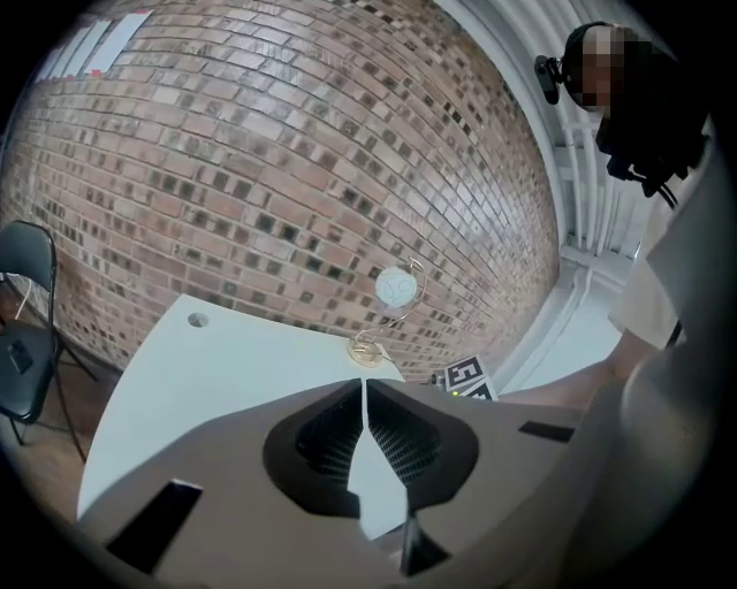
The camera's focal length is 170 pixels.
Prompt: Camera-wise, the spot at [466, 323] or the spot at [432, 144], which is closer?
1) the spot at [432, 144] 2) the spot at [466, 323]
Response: 1

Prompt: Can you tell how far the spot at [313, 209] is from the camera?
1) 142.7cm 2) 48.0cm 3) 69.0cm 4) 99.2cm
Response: 2

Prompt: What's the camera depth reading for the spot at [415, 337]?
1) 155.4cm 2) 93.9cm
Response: 2

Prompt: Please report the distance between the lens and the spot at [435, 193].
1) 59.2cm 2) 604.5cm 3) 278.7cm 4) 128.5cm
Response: 1

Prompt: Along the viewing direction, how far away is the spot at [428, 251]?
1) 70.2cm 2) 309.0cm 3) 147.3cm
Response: 1

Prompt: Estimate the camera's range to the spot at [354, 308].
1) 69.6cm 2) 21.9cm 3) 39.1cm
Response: 1

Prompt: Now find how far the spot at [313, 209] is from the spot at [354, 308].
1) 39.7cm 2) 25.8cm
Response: 1

